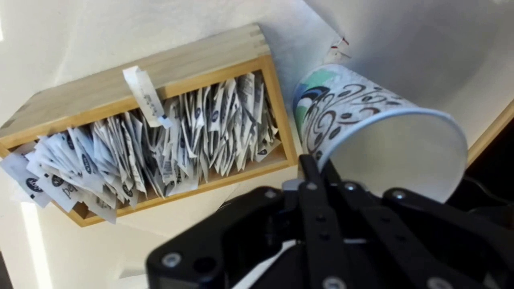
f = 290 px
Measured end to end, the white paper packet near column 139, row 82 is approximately four centimetres.
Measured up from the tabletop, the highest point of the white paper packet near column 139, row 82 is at seven centimetres.
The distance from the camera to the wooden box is eighteen centimetres.
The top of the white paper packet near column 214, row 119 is seven centimetres above the tabletop.
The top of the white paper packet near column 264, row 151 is six centimetres above the tabletop.
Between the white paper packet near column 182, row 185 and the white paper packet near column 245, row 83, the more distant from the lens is the white paper packet near column 182, row 185.
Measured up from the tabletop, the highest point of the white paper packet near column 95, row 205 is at eight centimetres.
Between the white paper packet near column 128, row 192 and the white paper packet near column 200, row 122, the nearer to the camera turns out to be the white paper packet near column 200, row 122.
